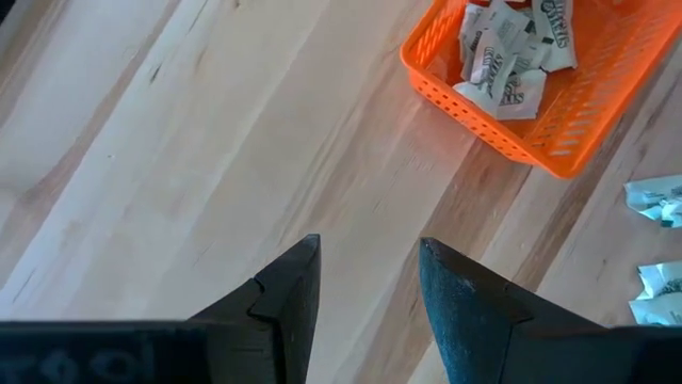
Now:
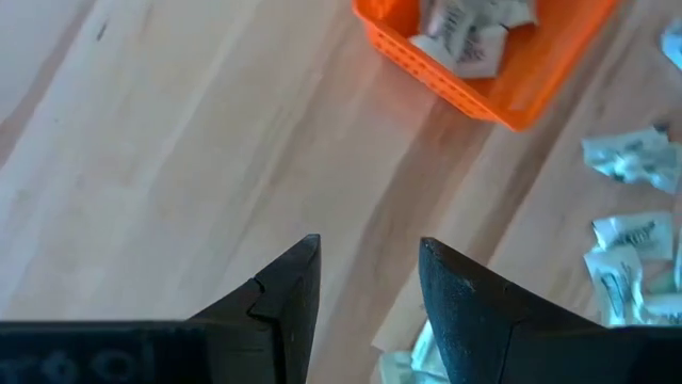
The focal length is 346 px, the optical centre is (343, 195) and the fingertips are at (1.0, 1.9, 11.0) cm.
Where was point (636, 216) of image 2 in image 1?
out of view
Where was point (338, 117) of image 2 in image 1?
[379, 157]
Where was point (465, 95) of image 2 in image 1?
[503, 137]
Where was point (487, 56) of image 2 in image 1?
[527, 99]
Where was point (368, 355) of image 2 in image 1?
out of view
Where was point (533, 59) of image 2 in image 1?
[574, 102]
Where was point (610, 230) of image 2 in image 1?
[657, 277]
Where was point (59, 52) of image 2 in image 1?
[115, 94]
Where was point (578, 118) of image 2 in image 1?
[618, 162]
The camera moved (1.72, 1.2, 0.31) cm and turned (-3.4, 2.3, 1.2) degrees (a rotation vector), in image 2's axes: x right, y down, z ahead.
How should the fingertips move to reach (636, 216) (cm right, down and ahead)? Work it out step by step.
Same point in image 1: out of view, so can't triangulate
Depth by eye: about 23.8 cm
Right of the camera: about 20.4 cm
Down from the camera: about 1.4 cm
From the fingertips = (right, down, depth) - fingertips = (20.4, 1.4, 23.8) - (1.0, 1.9, 11.0) = (19.4, -0.5, 12.8) cm
Between the fingers? no
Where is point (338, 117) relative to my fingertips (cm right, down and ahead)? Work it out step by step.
Same point in image 1: (379, 157)
Lens distortion: small
Without the rotation = (379, 157) rotated by (3.4, -2.3, -1.2) degrees = (364, 136)
Disparity in x = 364 - 338 = 26 px
Pixels from centre = 364 - 343 = 21 px
Depth = (focal length * move right - pixels from centre * move ahead) / disparity = (346 * 1.72 - 21 * 0.31) / 26 = (595.12 - 6.51) / 26 = 588.61 / 26 = 22.6 cm
Right of the camera = (x - centre x) * depth / focal length = (338 - 343) * 22.6 / 346 = -0.3 cm
Down from the camera = (y - centre y) * depth / focal length = (117 - 195) * 22.6 / 346 = -5.1 cm
From the fingertips = (right, down, depth) - fingertips = (-0.3, -5.1, 22.6) - (1.0, 1.9, 11.0) = (-1.3, -7.0, 11.6) cm
Between the fingers? no
